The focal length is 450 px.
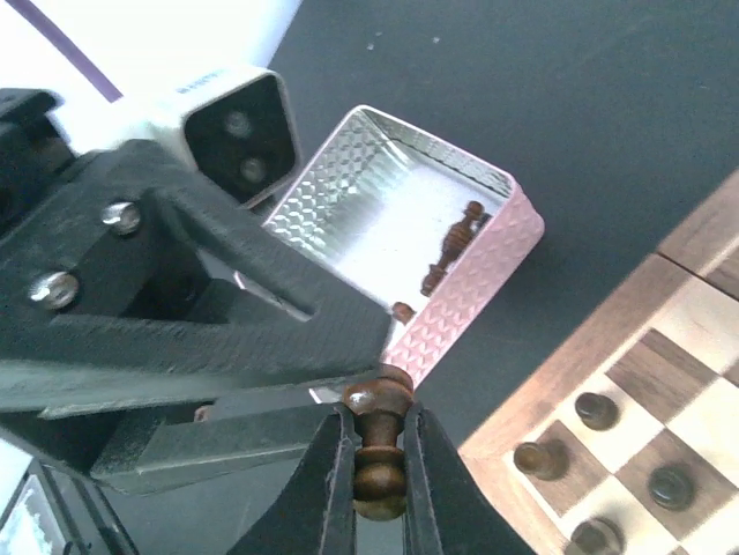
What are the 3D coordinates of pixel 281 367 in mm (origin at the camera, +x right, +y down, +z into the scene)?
(-15, 16, 84)

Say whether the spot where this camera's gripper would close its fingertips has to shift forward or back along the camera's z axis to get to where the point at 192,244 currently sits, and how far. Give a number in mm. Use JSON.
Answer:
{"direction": "forward", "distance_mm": 21}

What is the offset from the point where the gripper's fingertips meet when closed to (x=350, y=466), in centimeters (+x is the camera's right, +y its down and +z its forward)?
(-0.5, -0.3, -2.4)

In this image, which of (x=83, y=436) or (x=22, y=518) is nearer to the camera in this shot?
(x=83, y=436)

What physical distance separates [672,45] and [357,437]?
315 millimetres

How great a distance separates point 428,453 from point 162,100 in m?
0.135

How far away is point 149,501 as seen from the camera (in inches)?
15.73

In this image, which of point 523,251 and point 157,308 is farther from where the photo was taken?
point 523,251

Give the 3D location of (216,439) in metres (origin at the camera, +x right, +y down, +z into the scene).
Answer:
(-0.036, 0.039, 0.108)

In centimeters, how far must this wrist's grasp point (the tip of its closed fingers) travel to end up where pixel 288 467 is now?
25.6

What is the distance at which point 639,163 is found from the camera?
0.256 metres

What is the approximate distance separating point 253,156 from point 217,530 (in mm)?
303

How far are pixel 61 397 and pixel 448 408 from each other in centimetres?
22.1

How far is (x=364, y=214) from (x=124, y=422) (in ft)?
0.904

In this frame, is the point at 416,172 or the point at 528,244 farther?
the point at 416,172

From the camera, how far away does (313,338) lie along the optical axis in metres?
0.088

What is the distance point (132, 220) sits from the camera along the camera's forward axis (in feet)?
0.329

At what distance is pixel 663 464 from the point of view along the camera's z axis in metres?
0.180

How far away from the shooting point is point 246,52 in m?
0.640

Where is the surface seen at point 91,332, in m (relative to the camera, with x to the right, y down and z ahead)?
(-0.050, 0.010, 0.082)

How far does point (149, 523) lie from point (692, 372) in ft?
1.374

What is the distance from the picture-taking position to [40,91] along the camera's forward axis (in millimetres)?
105

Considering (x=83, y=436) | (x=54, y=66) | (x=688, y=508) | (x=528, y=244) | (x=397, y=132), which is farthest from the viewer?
(x=54, y=66)

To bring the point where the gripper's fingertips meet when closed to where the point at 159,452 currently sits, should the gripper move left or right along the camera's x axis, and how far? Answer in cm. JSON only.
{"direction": "left", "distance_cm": 5.3}

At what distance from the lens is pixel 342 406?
0.092m

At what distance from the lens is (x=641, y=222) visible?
243 mm

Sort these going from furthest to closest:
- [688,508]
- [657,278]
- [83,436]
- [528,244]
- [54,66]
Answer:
1. [54,66]
2. [528,244]
3. [657,278]
4. [688,508]
5. [83,436]
